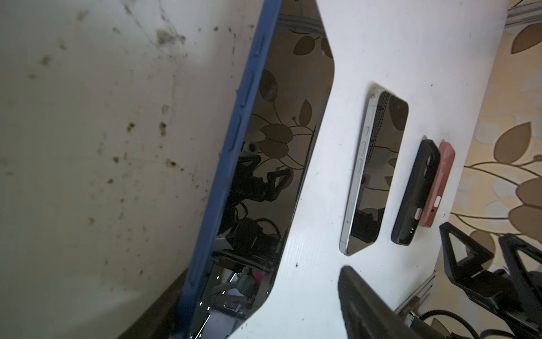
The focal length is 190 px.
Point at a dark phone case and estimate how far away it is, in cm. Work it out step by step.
Pixel: (422, 178)
Endpoints: (400, 244), (433, 142)
Size in pixels = √((433 - 400)² + (244 - 142)²) = 107 px
Actual size ≈ 15.5 cm
Depth = focal length × actual size / size in pixels = 190 × 15.5 / 107 = 27.5 cm
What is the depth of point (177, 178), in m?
0.084
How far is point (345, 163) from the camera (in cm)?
16.3
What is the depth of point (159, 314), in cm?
6.4
